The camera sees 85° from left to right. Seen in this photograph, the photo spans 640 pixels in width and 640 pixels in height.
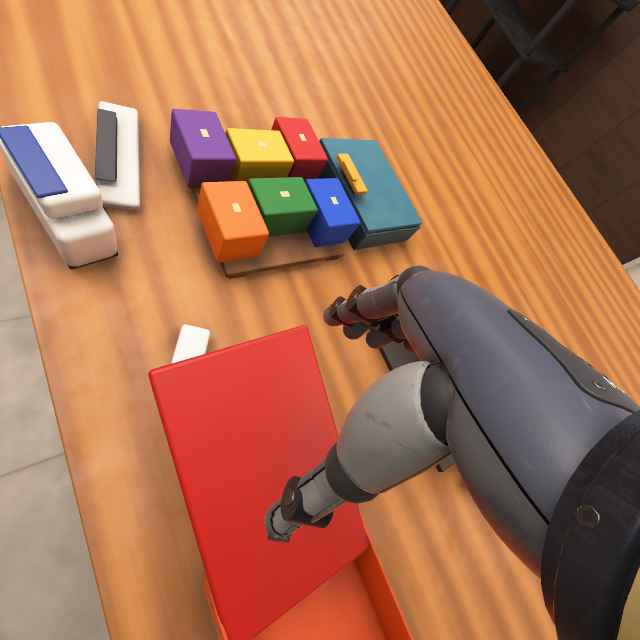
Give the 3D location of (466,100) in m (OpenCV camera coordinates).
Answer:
(0.400, -0.599, 0.944)

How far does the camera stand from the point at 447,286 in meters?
0.116

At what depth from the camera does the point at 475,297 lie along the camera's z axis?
0.356ft

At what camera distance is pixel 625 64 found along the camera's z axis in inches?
78.89

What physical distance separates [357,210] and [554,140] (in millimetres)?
2649

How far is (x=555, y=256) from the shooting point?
0.805m

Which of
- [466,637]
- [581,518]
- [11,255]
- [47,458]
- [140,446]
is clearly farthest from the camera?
[11,255]

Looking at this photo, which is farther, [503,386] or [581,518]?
[503,386]

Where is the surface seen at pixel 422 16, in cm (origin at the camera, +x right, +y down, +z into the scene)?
(31.2, -92.4, 105.4)

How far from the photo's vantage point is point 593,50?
2101 mm

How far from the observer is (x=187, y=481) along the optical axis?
9.90 inches

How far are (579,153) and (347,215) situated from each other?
8.663 ft

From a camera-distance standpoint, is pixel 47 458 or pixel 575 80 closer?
pixel 47 458

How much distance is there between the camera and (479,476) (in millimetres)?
75

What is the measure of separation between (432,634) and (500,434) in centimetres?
42.9

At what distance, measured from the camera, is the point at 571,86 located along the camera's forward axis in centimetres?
222.8

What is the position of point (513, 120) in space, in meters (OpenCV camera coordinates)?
(0.576, -0.594, 1.030)

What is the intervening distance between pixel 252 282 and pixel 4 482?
88.0 centimetres

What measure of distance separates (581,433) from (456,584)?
44.5 centimetres

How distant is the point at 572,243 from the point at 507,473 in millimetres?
1023

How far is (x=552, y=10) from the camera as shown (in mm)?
2214

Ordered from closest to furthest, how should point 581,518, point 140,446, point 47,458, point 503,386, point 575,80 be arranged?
point 581,518, point 503,386, point 140,446, point 47,458, point 575,80

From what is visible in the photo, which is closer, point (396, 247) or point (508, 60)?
point (396, 247)
